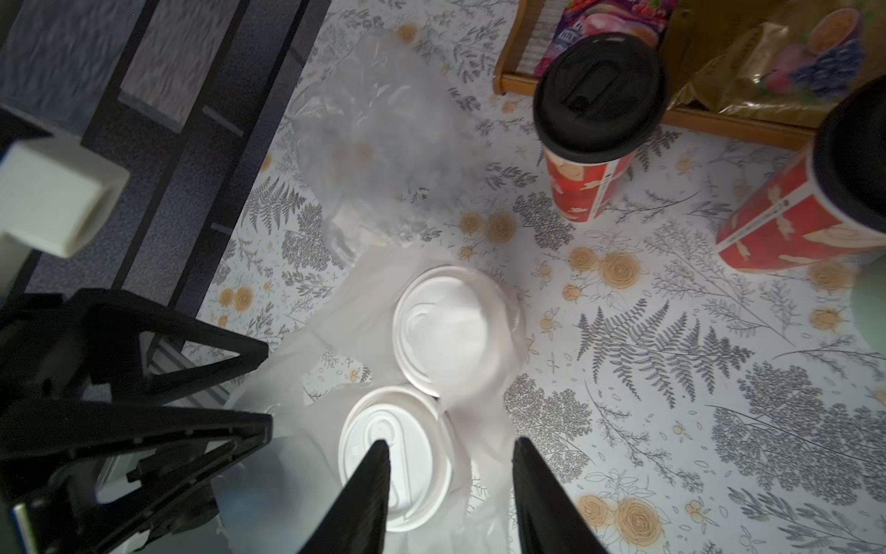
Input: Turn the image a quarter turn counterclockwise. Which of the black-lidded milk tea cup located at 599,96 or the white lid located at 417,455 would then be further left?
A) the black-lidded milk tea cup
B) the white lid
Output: A)
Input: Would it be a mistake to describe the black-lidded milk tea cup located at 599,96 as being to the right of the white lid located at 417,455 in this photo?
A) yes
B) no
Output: B)
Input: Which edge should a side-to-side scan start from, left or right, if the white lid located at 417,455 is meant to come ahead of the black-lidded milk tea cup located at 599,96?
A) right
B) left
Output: B)
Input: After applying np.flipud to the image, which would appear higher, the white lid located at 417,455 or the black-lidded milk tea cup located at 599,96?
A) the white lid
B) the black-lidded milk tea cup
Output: A)
